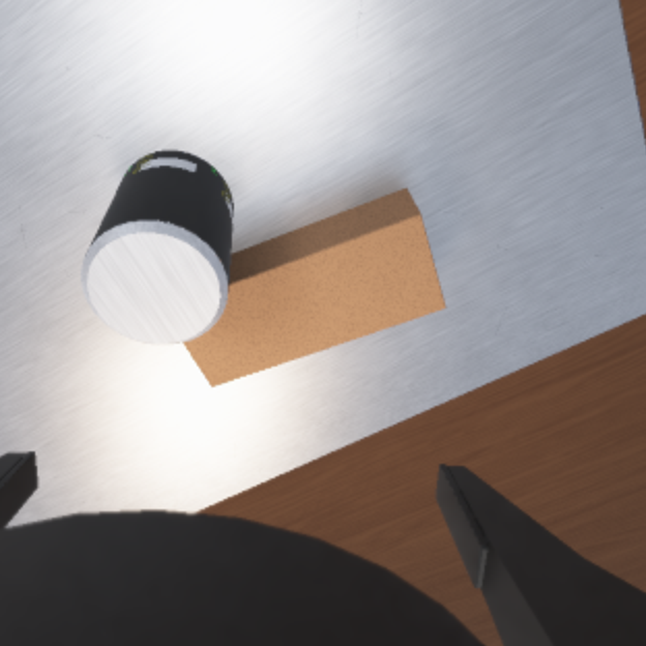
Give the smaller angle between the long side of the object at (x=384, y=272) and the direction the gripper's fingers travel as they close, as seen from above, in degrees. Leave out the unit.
23
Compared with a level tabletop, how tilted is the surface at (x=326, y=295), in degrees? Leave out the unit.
0
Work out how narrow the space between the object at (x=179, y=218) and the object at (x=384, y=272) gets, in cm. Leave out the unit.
1.0
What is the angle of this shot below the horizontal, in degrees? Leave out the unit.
55
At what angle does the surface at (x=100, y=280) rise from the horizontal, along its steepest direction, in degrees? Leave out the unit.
0
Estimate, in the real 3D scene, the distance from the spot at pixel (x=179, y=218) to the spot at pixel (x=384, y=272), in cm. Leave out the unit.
14.6
